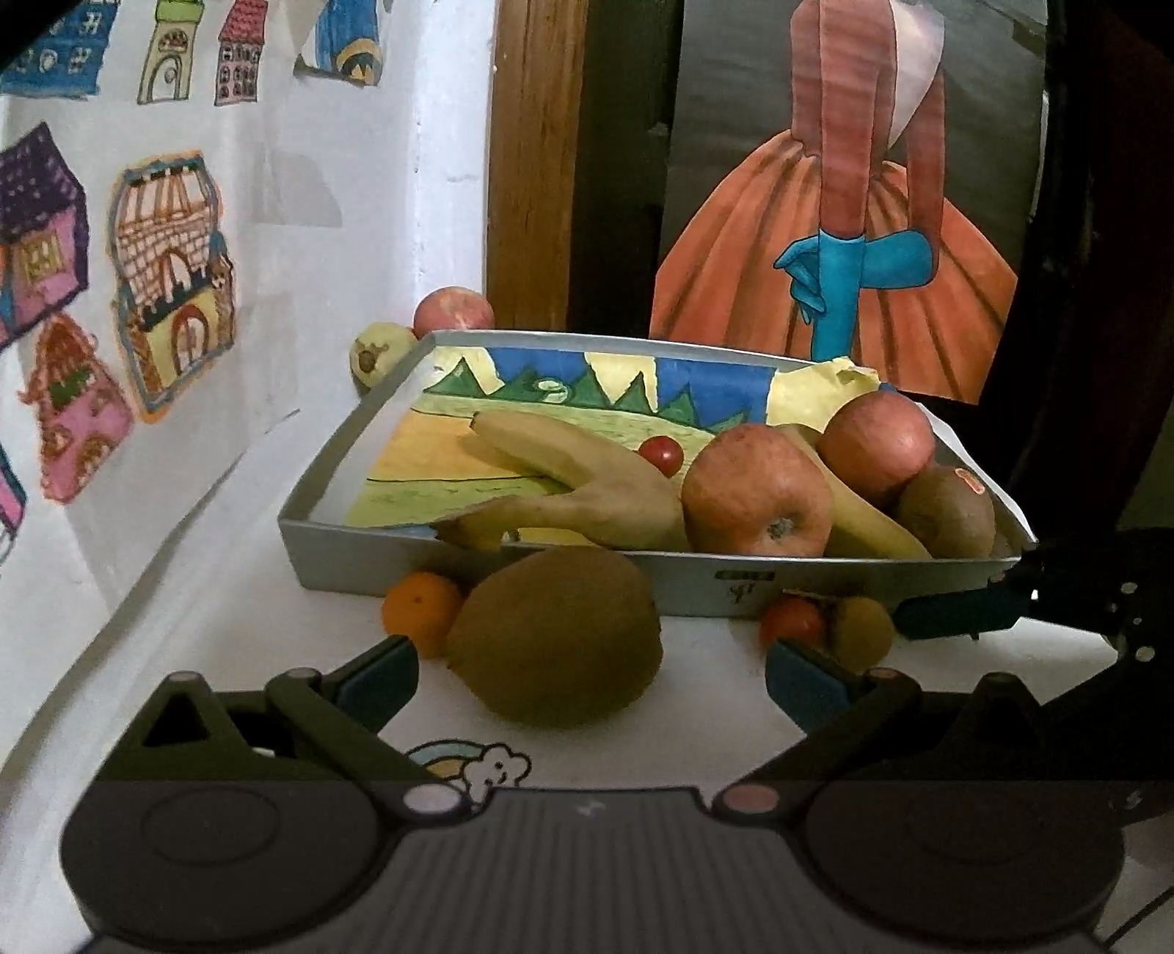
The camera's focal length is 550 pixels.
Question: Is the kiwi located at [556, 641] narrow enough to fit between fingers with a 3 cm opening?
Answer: no

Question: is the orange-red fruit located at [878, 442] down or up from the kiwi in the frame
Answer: up

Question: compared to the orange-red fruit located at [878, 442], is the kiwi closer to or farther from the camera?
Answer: closer

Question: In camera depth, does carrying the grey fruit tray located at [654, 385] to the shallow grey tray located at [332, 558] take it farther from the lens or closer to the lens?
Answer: closer

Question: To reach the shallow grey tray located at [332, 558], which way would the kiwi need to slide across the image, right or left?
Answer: left

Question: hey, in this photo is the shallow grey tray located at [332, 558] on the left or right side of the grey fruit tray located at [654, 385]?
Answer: left

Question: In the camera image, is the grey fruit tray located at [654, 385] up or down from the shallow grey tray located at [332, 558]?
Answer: up

